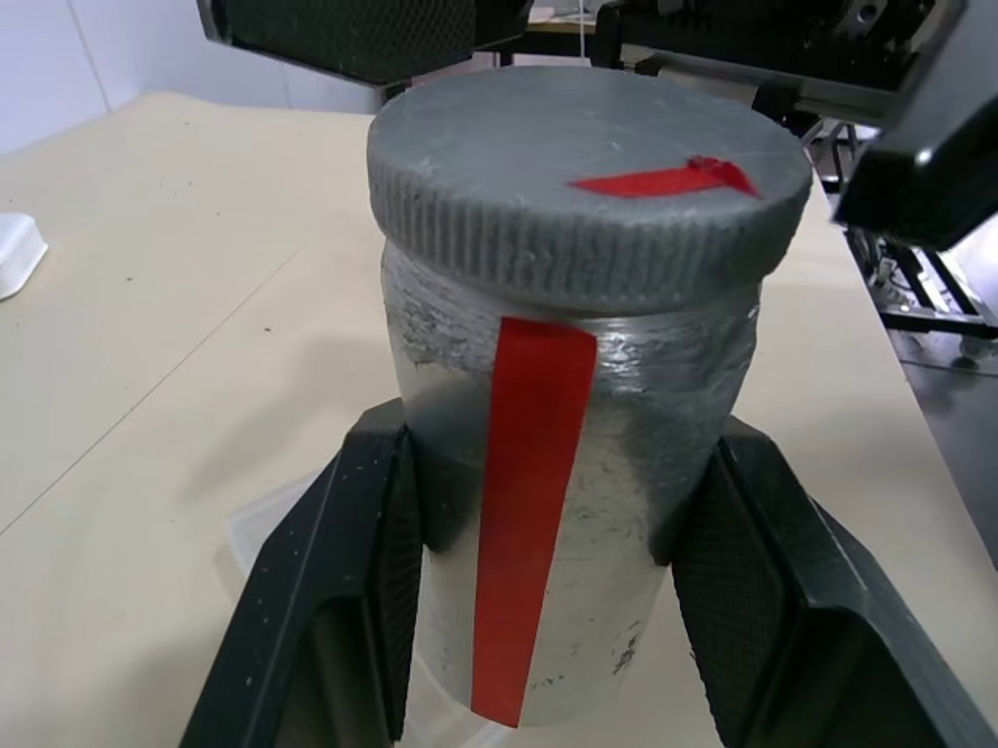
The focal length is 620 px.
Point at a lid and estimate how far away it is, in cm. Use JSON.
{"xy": [588, 178], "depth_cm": 5.7}
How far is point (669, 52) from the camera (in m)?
0.112
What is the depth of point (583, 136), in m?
0.065
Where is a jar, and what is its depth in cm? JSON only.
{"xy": [569, 469], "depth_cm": 6.5}
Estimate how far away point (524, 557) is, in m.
0.074
